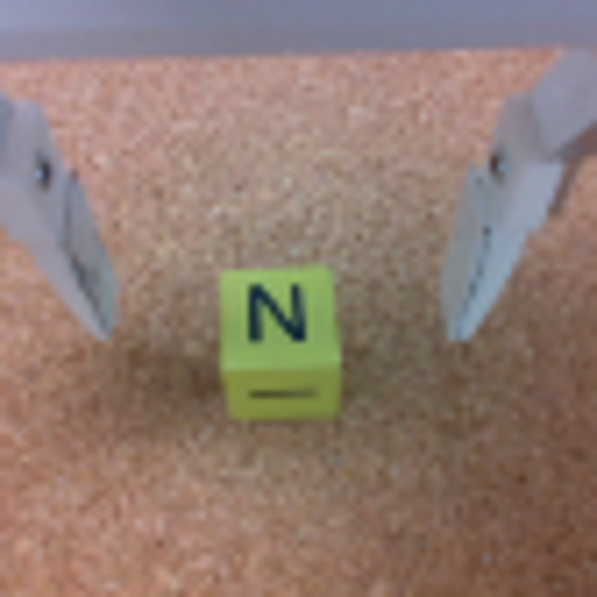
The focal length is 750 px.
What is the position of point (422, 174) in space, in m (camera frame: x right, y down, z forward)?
(0.047, -0.050, 0.298)

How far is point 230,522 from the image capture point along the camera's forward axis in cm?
22.1

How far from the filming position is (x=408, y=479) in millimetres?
228

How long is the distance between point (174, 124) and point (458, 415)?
0.554ft

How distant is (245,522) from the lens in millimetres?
221

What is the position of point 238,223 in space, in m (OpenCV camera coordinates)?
(-0.026, -0.029, 0.284)

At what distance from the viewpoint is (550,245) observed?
279 millimetres

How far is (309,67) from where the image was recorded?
0.33m

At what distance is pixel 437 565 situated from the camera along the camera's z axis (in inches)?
8.46

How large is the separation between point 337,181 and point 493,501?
136 millimetres

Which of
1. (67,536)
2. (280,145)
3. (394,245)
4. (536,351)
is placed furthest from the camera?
(280,145)

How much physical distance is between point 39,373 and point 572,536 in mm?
174

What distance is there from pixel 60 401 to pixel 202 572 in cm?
7.3

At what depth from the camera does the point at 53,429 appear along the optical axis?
23.7cm

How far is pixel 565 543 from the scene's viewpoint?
0.22 meters

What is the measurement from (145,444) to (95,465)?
0.02 metres

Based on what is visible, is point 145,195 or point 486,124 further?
point 486,124

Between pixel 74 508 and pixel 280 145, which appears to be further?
pixel 280 145

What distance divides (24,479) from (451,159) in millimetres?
196

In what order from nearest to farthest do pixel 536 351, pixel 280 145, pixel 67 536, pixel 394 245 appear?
pixel 67 536 < pixel 536 351 < pixel 394 245 < pixel 280 145

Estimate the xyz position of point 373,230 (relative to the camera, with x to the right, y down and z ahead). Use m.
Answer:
(0.025, -0.026, 0.282)

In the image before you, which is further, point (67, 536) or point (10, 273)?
point (10, 273)

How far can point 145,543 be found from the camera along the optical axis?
0.22 meters
